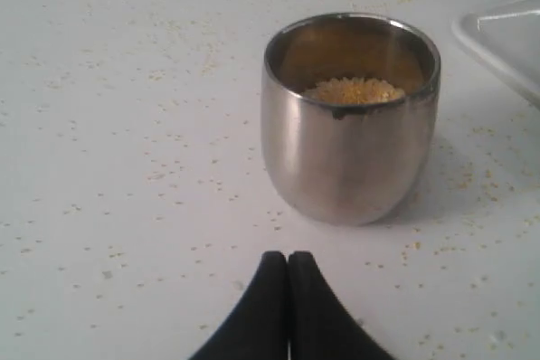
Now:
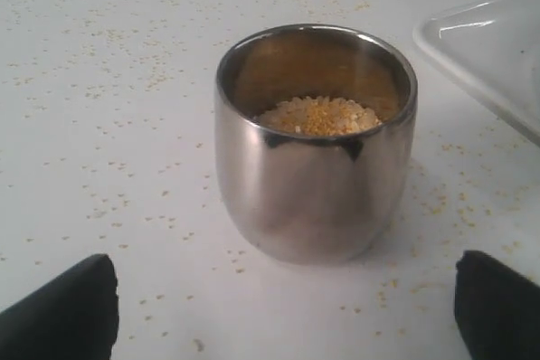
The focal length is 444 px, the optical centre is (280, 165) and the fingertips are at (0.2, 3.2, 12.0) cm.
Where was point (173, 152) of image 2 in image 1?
[222, 127]
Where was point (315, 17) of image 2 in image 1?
[357, 9]
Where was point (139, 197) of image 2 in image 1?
[193, 164]
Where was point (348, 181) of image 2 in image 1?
[375, 147]
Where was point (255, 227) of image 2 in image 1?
[292, 188]
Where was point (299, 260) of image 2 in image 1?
[331, 221]
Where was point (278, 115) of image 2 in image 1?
[317, 93]
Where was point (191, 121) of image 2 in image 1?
[239, 102]
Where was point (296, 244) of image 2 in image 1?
[328, 205]
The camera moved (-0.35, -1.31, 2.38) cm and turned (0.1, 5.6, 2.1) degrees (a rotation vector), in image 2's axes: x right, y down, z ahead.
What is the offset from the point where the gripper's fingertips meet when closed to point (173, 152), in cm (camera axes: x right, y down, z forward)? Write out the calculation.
In image 1: (222, 127)
Lens distortion: small
Without the rotation = (222, 127) rotated by (-0.1, -5.6, -2.1) degrees = (176, 130)
Shift in y = 130 − 152 = -22 px
Pixels from centre = 130 − 165 = -35 px
Depth = (focal length × move down − pixels from centre × move ahead) ÷ shift = (444 × (-1.31) − (-35) × 2.38) ÷ (-22) = (-581.64 − (-83.3)) ÷ (-22) = -498.34 ÷ (-22) = 22.7 cm
Right of the camera = (x − centre x) × depth ÷ focal length = (173 − 280) × 22.7 ÷ 444 = -5.5 cm
Down from the camera = (y − centre y) × depth ÷ focal length = (152 − 165) × 22.7 ÷ 444 = -0.7 cm
Offset = (right, down, depth) − fingertips = (-5.5, -0.7, 22.7) − (0.2, 3.2, 12.0) = (-5.7, -3.9, 10.7) cm
Between the fingers? no
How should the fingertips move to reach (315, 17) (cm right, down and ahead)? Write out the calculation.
In image 1: (357, 9)
Lens distortion: small
Without the rotation = (357, 9) rotated by (-0.1, -5.6, -2.1) degrees = (307, 10)
Shift in x = 307 − 315 = -8 px, too small to triangulate
Depth by eye ≈ 33.6 cm
Right of the camera = (x − centre x) × depth ÷ focal length = (315 − 280) × 33.6 ÷ 444 = 2.6 cm
Down from the camera = (y − centre y) × depth ÷ focal length = (17 − 165) × 33.6 ÷ 444 = -11.2 cm
Offset = (right, down, depth) − fingertips = (2.6, -11.2, 33.6) − (0.2, 3.2, 12.0) = (2.4, -14.4, 21.6) cm
Between the fingers? no
